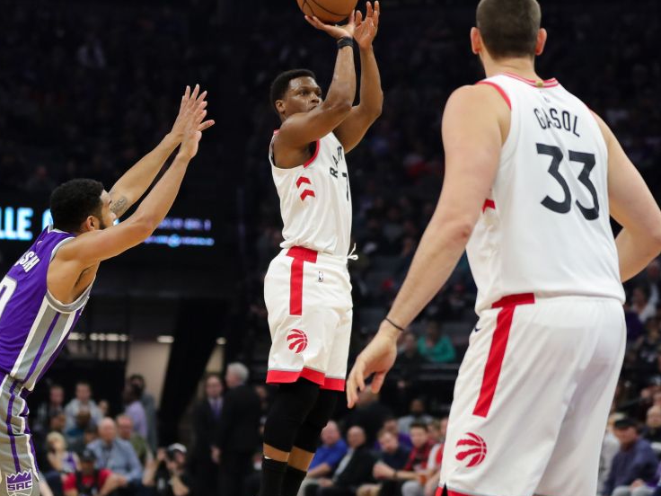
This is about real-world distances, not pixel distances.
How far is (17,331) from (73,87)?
2115 cm

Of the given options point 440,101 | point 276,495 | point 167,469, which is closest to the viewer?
point 276,495

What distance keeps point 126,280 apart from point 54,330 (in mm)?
18284

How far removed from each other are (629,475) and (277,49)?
51.6 feet

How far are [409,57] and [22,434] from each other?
854 inches

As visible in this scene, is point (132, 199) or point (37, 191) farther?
point (37, 191)

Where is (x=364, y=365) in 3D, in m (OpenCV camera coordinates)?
(0.10, 0.36, 4.45)

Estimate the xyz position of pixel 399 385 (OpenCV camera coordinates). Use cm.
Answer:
(87, 173, 1836)

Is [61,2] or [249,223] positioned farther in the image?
[61,2]

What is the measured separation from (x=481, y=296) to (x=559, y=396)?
440mm

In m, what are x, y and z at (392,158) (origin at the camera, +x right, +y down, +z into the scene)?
(1.08, -1.57, 25.58)

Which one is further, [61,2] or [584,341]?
[61,2]

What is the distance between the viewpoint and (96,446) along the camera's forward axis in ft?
54.8

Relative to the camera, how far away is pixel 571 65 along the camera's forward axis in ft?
86.9

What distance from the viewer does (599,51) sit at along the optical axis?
26.7 meters

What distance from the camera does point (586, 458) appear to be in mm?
4706

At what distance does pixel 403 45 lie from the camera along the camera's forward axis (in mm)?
28174

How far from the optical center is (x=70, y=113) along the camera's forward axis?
26809mm

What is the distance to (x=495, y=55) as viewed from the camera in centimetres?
492

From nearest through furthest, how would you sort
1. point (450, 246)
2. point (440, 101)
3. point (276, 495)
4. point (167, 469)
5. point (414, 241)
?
point (450, 246) < point (276, 495) < point (167, 469) < point (414, 241) < point (440, 101)

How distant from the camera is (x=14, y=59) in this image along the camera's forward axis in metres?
27.4

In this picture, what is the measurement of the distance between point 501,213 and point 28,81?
922 inches

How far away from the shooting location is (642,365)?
1708cm
